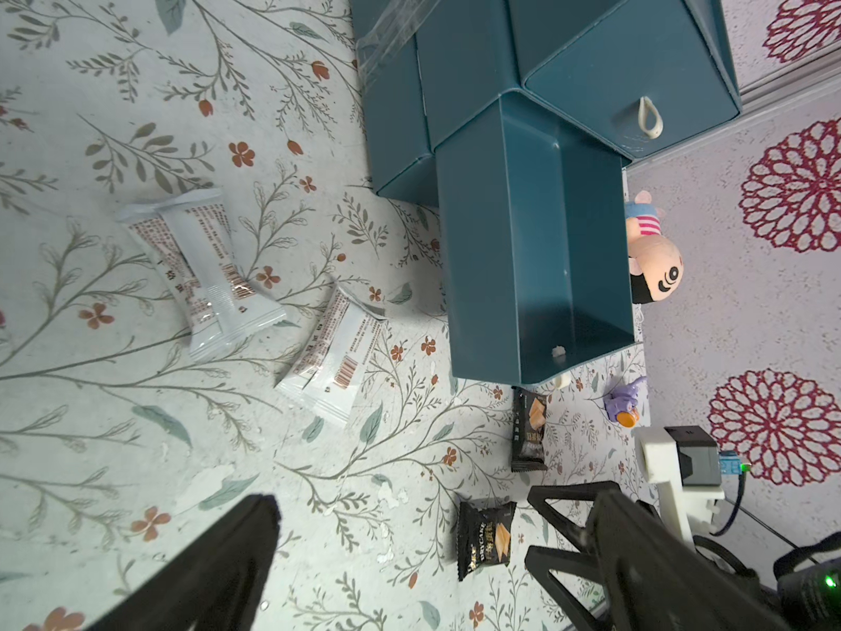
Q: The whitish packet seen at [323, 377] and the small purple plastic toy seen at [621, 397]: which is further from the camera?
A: I think the small purple plastic toy.
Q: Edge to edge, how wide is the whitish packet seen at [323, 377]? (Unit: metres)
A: About 0.043 m across.
